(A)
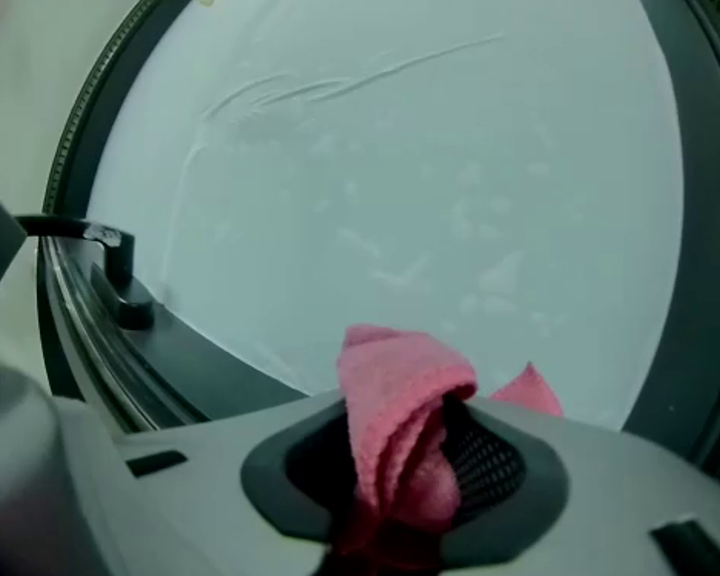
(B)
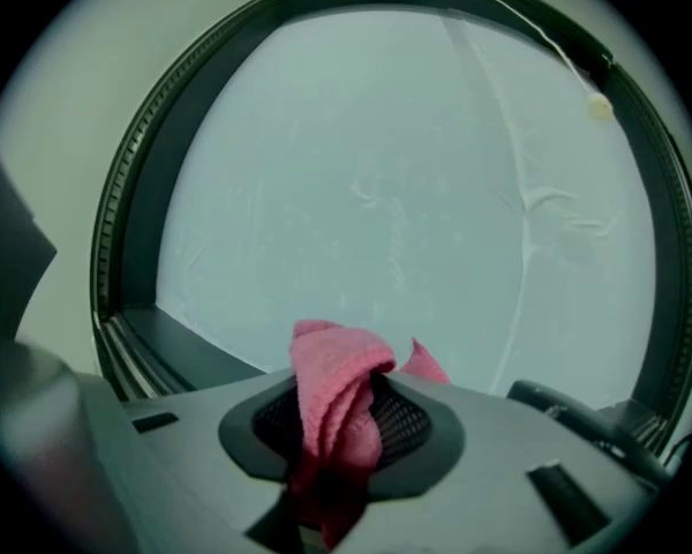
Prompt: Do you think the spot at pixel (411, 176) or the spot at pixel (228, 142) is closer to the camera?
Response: the spot at pixel (411, 176)

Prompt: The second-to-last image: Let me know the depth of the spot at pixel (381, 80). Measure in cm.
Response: 11.6 cm

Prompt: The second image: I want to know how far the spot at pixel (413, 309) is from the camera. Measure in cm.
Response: 11.2 cm

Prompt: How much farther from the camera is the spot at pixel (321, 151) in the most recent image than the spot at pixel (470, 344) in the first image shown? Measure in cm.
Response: 2.0 cm

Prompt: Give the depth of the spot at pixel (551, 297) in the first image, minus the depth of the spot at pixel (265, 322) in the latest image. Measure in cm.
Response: -4.4 cm

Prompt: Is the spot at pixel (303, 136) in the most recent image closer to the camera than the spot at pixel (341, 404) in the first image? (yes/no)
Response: no

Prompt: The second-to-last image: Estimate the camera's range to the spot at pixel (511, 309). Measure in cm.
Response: 9.9 cm

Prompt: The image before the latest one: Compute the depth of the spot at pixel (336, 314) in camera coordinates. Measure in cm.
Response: 13.1 cm

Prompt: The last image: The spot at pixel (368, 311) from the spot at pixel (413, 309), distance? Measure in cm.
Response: 3.1 cm

